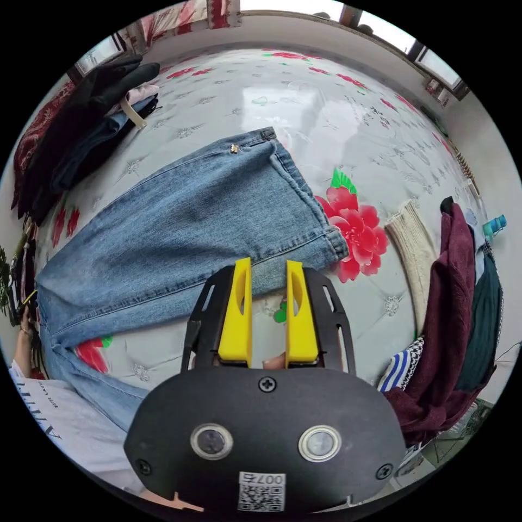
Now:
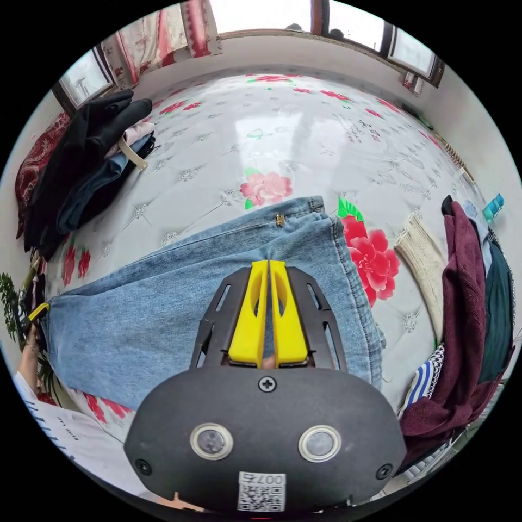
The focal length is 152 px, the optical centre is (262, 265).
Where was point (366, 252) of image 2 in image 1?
[354, 224]
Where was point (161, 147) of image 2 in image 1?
[163, 108]
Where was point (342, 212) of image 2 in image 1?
[336, 182]
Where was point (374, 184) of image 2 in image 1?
[373, 164]
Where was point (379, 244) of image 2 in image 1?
[370, 220]
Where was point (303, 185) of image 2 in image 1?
[299, 151]
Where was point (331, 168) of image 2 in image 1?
[331, 141]
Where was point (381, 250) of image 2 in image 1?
[371, 226]
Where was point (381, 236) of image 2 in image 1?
[373, 212]
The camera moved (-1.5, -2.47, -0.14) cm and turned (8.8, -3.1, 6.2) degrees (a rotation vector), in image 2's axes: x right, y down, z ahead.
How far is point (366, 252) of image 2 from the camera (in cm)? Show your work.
In image 1: (354, 224)
Lens distortion: too large to triangulate
Depth ≈ 19.6 cm
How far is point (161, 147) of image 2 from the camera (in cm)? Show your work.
In image 1: (163, 108)
Lens distortion: too large to triangulate
Depth ≈ 28.9 cm
